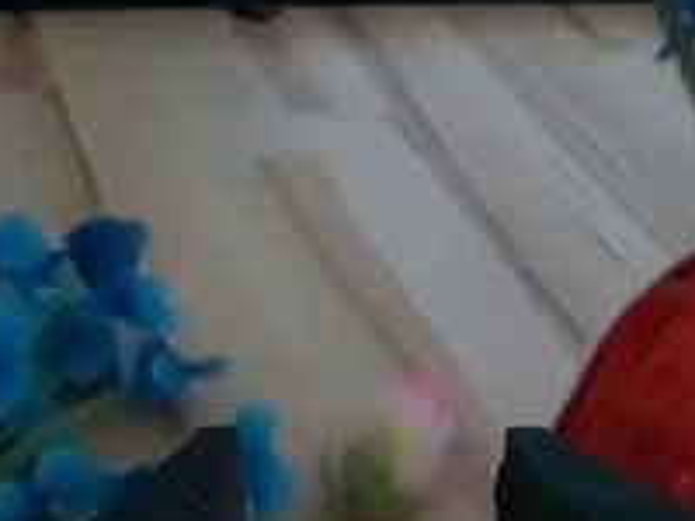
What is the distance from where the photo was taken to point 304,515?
0.299m

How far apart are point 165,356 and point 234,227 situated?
9.8 cm

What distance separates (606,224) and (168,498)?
0.379m

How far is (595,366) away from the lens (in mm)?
300

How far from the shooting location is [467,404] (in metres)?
0.347

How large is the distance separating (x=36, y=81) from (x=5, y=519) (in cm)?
23.7

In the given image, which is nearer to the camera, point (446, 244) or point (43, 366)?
point (43, 366)

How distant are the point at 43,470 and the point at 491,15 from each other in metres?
0.390

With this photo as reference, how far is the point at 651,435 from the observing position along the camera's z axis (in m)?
0.290

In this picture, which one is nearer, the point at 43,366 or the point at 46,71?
the point at 43,366

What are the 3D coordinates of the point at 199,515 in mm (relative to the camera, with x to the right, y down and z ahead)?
(-11, 19, 82)

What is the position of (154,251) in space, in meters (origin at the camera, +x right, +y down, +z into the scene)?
(-0.065, -0.003, 0.377)

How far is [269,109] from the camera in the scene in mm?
467

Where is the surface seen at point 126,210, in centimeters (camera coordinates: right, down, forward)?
(-7.8, -1.8, 39.3)

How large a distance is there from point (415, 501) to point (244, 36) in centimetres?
28.3

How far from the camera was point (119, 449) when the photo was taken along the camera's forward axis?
0.976 ft

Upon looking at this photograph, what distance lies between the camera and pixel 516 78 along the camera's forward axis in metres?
0.531

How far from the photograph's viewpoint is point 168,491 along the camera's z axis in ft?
0.283

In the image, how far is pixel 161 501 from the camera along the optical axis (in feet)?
0.275

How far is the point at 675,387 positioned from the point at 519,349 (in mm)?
94
